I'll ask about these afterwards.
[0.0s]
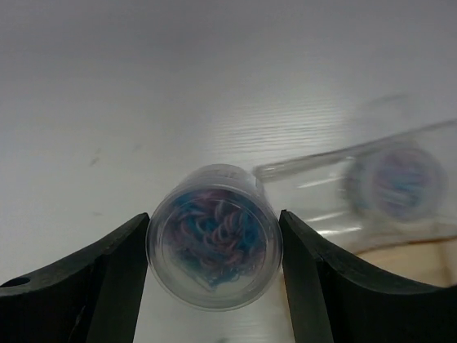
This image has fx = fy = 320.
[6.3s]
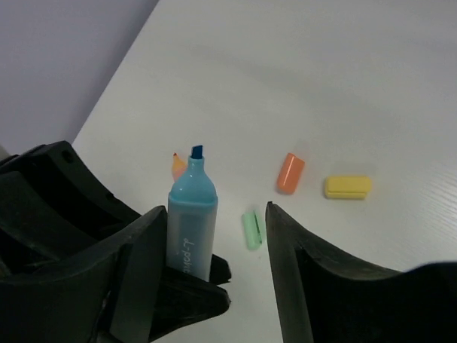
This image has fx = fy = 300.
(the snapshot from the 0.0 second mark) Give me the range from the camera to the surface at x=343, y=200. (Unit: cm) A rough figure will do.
30 centimetres.
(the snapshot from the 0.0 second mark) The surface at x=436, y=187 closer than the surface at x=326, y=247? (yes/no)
No.
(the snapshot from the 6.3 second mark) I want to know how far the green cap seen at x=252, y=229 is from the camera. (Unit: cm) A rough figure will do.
33 centimetres.
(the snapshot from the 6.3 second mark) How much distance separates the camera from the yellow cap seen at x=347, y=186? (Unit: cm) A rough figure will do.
30 centimetres.
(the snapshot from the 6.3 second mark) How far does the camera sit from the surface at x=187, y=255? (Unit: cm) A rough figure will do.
14 centimetres.
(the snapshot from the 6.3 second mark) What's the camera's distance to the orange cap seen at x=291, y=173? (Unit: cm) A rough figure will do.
33 centimetres.
